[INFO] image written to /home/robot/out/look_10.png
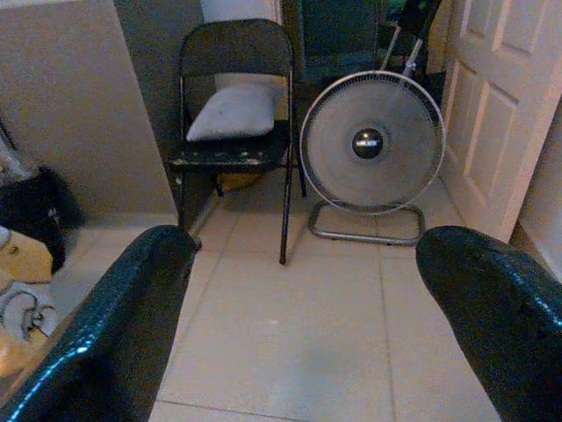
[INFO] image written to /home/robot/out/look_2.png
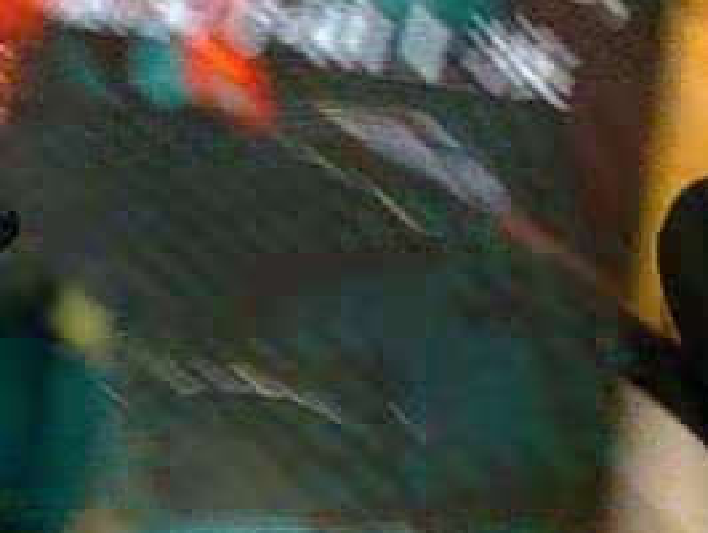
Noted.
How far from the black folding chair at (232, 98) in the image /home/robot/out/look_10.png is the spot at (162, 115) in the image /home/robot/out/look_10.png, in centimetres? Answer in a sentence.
A straight line from the spot at (162, 115) in the image /home/robot/out/look_10.png to the black folding chair at (232, 98) in the image /home/robot/out/look_10.png would be 23.4 cm long.
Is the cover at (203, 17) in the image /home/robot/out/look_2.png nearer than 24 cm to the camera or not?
yes
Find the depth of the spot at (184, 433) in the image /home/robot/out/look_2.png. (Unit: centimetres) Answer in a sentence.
The depth of the spot at (184, 433) in the image /home/robot/out/look_2.png is 9.7 cm.
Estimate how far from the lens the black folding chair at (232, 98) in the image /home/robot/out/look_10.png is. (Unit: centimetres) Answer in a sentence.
The estimated depth of the black folding chair at (232, 98) in the image /home/robot/out/look_10.png from the camera is 108.9 cm.
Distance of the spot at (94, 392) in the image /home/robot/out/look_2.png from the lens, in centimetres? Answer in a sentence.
Along the camera's viewing axis, the spot at (94, 392) in the image /home/robot/out/look_2.png is 9.9 cm out.
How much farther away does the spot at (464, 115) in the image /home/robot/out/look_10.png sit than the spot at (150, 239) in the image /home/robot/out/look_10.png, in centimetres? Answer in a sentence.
Subtracting the depth of the spot at (150, 239) in the image /home/robot/out/look_10.png from that of the spot at (464, 115) in the image /home/robot/out/look_10.png gives 116.9 cm.
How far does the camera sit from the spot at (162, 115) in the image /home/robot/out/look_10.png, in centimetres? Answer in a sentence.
The camera is separated from the spot at (162, 115) in the image /home/robot/out/look_10.png by 113.3 cm.
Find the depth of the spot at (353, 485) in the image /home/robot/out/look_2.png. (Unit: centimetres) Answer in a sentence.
The depth of the spot at (353, 485) in the image /home/robot/out/look_2.png is 9.3 cm.
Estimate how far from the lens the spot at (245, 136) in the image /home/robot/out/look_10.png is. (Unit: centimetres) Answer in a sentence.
The depth at the spot at (245, 136) in the image /home/robot/out/look_10.png is 103.6 cm.
